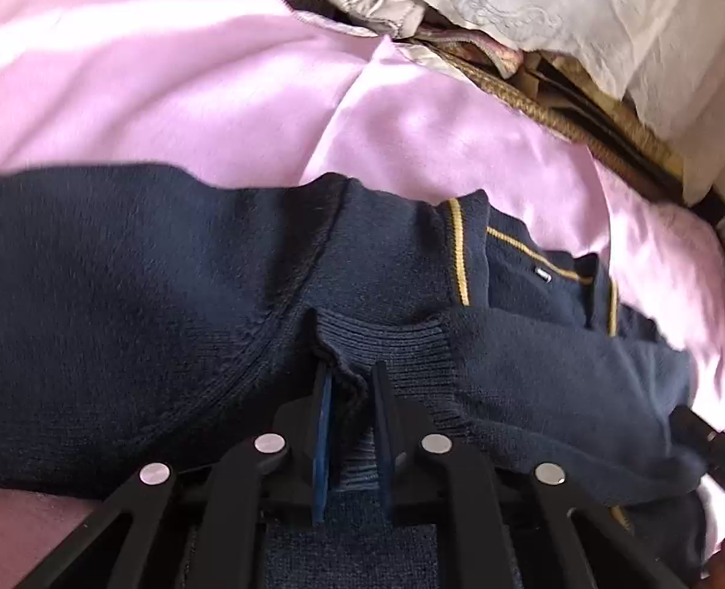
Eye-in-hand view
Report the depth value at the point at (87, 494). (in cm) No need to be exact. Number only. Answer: 7
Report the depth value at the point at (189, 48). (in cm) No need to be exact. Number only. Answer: 19
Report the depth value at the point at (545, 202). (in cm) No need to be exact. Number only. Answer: 25
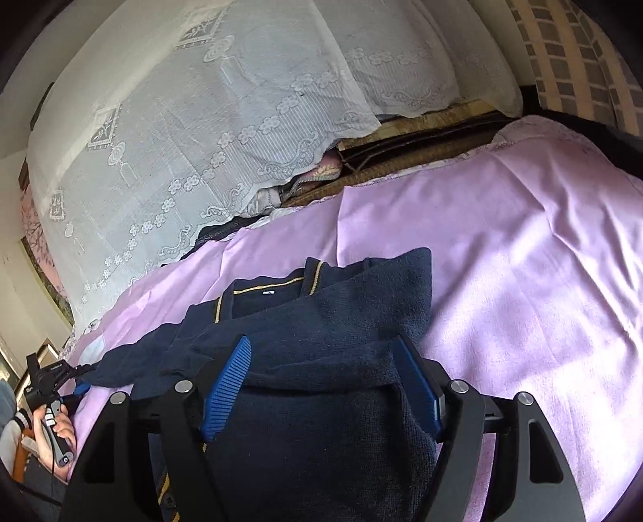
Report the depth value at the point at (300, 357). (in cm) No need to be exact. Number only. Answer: 18
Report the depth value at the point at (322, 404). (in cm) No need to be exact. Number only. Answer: 14
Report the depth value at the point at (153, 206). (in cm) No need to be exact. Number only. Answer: 60
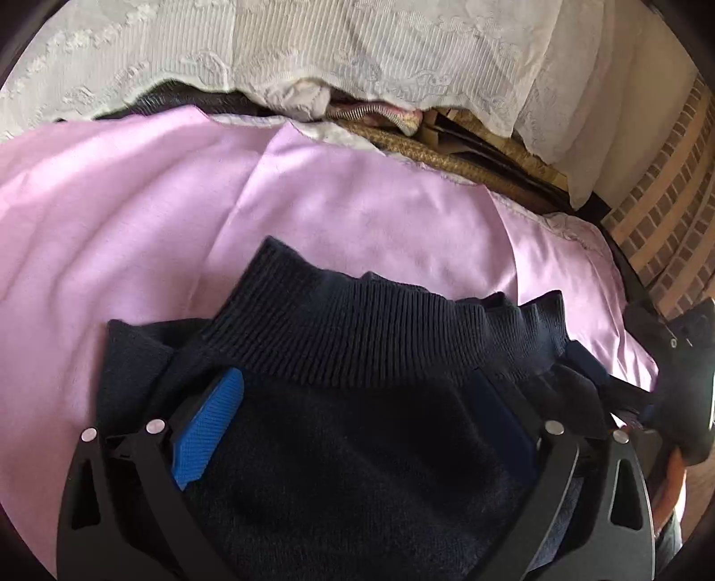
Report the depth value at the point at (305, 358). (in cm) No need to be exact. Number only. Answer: 12
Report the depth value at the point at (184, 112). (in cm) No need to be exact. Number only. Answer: 20
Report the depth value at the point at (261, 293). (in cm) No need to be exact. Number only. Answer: 12
